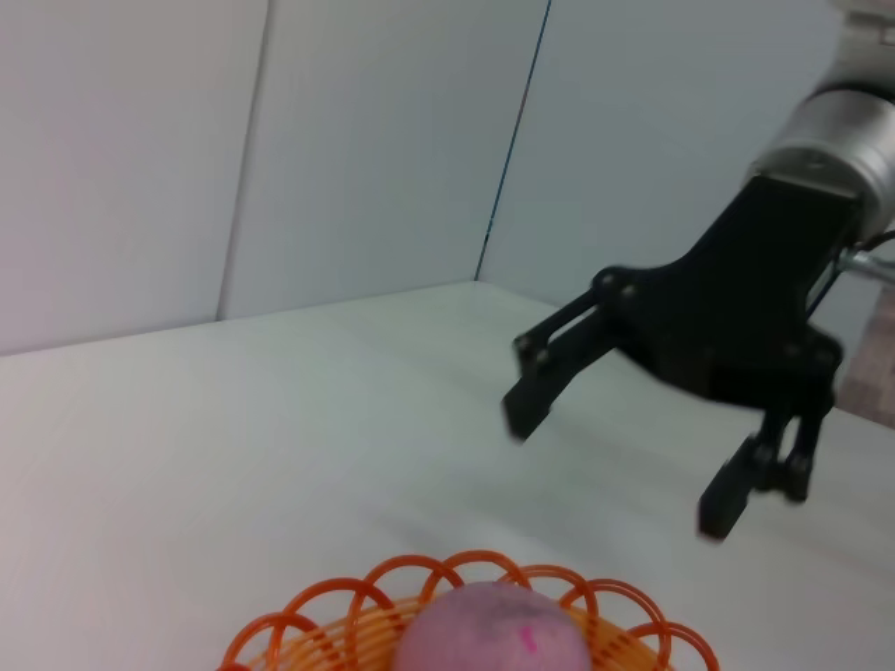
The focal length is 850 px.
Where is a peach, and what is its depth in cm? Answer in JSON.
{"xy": [488, 632], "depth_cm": 25.1}
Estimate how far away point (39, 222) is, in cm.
45.2
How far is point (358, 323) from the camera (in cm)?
66.6
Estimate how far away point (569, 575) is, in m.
0.32
